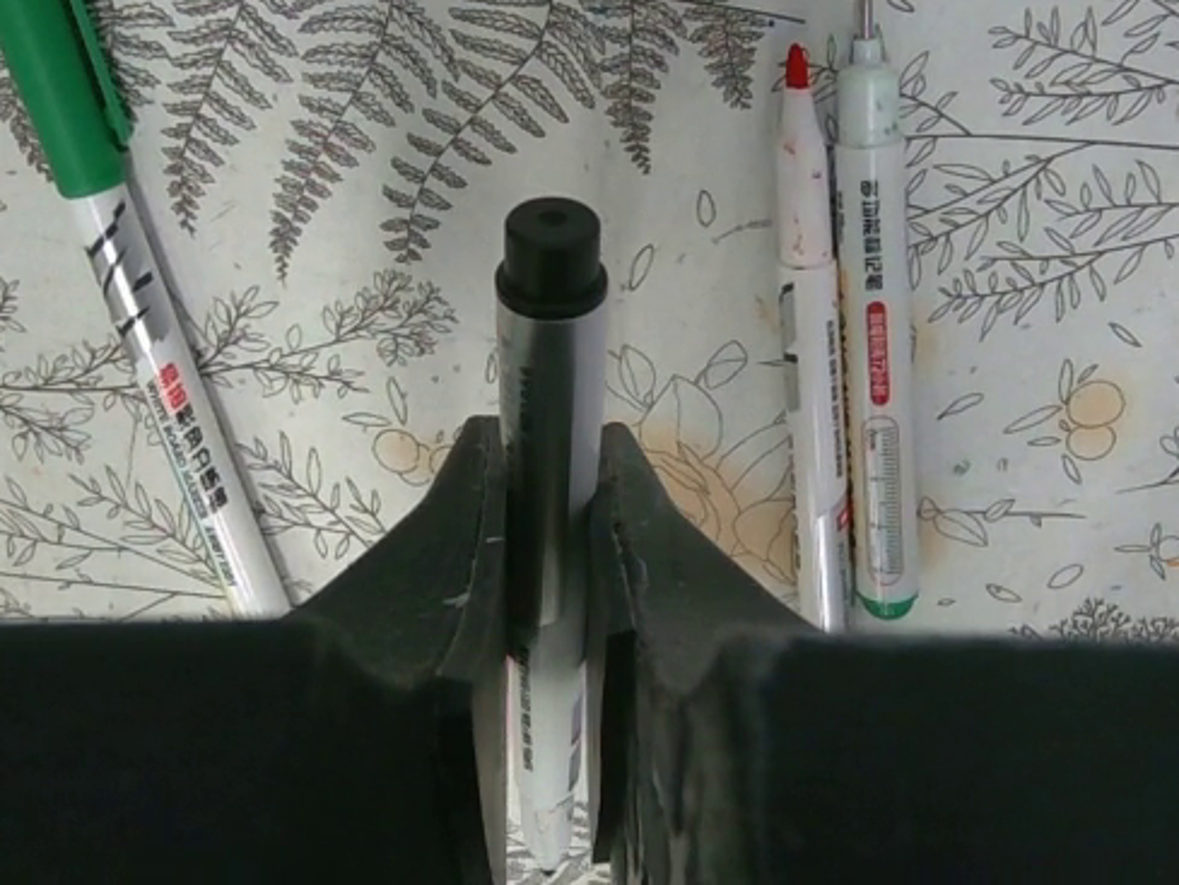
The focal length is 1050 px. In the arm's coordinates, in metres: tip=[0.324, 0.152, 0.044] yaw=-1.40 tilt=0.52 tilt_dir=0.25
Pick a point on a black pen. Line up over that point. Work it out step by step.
Black pen: at (553, 276)
Where the gripper would land: (567, 337)
Gap right in the picture ≈ 0.003 m
Gap up in the picture ≈ 0.039 m
Picture right, in the arm's axes = (cos(yaw), sin(yaw)) = (cos(-1.40), sin(-1.40)) = (0.170, -0.985)
Picture up, in the arm's axes = (-sin(yaw), cos(yaw)) = (0.985, 0.170)
Move = gap right * picture right + gap up * picture up = 0.003 * (0.170, -0.985) + 0.039 * (0.985, 0.170) = (0.039, 0.004) m
Target = tip + move = (0.324, 0.152) + (0.039, 0.004) = (0.363, 0.156) m
Distance to move = sqrt(0.039^2 + 0.004^2) = 0.039 m
Lined up to begin with (within 0.02 m)? 0.039 >= 0.02, so no
